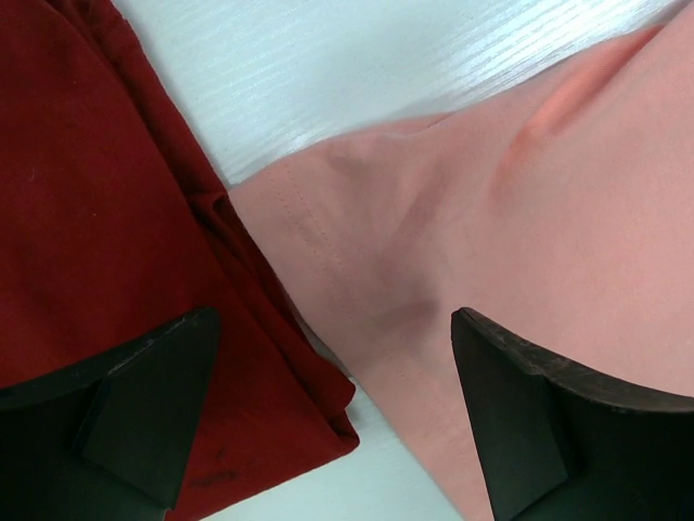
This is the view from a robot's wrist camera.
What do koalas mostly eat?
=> Eucalyptus leaves
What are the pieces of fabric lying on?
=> A pale, whitish surface
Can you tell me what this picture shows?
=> A close view of a dark red folded cloth and a pink cloth lying on a pale surface, with two black gripper fingers at the lower edges.
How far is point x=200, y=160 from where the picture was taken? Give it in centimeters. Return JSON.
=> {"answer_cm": 15.6}
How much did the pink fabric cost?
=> The photo can't tell me its price.
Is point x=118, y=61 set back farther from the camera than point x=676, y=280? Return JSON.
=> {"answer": false}
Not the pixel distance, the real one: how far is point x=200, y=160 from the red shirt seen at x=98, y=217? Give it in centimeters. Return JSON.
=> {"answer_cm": 4.0}
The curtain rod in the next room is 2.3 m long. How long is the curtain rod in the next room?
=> The curtain rod is 2.3 m long.
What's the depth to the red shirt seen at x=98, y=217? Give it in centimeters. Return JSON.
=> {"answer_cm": 14.3}
